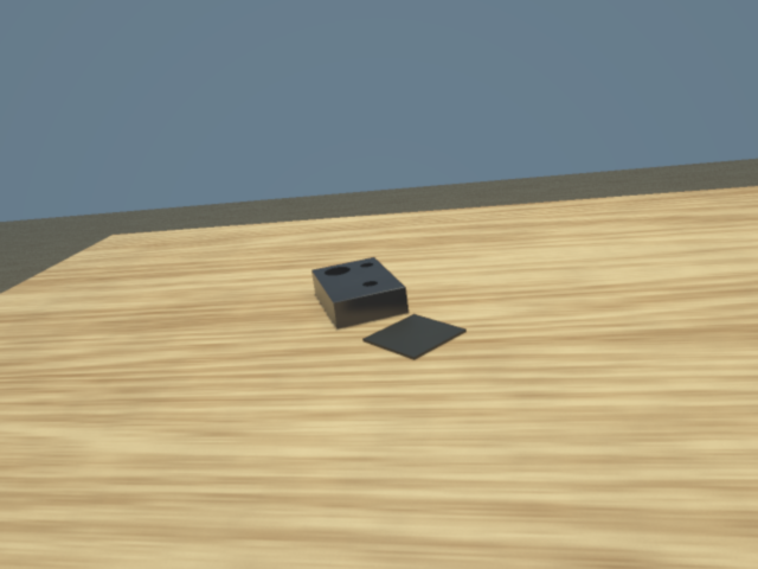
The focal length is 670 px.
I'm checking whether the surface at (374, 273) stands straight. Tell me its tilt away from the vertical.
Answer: 89°
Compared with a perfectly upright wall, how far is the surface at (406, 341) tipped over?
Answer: 90°
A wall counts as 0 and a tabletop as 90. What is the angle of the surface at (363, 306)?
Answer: 0°
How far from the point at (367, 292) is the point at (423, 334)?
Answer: 6.4 centimetres
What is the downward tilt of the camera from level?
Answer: 20°
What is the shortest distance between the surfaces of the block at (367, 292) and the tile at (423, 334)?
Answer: 0.9 centimetres
